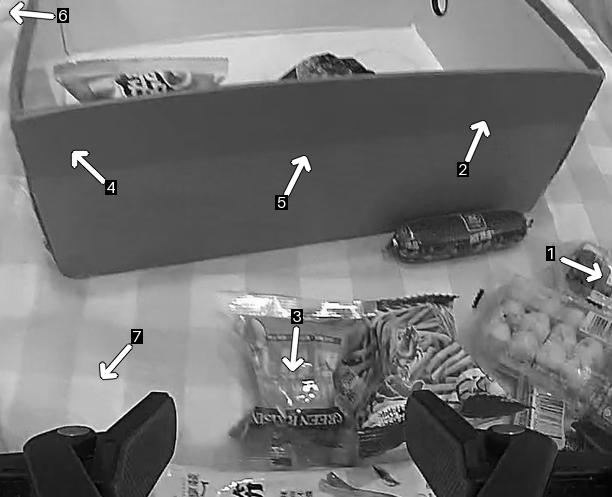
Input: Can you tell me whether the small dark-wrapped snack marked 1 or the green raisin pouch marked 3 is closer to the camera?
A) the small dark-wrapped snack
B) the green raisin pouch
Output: B) the green raisin pouch
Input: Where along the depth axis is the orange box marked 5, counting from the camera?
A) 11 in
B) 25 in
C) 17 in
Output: A) 11 in
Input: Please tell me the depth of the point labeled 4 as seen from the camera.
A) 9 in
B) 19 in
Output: A) 9 in
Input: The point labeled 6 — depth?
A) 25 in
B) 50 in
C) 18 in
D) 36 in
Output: C) 18 in
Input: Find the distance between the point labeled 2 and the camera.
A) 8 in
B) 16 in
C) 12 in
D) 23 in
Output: C) 12 in
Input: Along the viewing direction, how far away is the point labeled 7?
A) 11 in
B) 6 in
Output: A) 11 in
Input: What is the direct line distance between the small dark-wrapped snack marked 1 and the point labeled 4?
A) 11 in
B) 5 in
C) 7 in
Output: A) 11 in
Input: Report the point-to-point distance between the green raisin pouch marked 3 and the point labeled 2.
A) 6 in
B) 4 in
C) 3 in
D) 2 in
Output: A) 6 in
